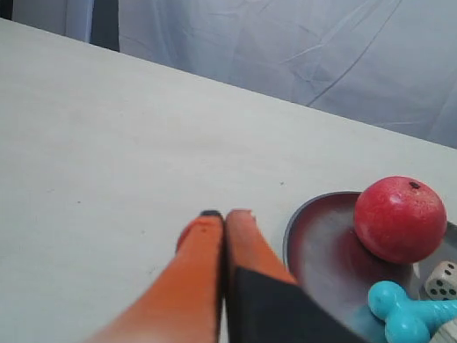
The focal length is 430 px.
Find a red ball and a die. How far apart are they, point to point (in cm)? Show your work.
Red ball: at (400, 215), depth: about 39.8 cm
Die: at (448, 283), depth: about 38.6 cm
Offset across the image: about 6.9 cm
Depth offset = 39.8 - 38.6 = 1.2 cm
Total distance = sqrt(offset across the image^2 + depth offset^2) = sqrt(6.9^2 + 1.2^2) = 7.0 cm
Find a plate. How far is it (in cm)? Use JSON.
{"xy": [330, 263], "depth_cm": 40.6}
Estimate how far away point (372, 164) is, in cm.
60.3
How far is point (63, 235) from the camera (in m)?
0.360
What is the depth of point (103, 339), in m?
0.061
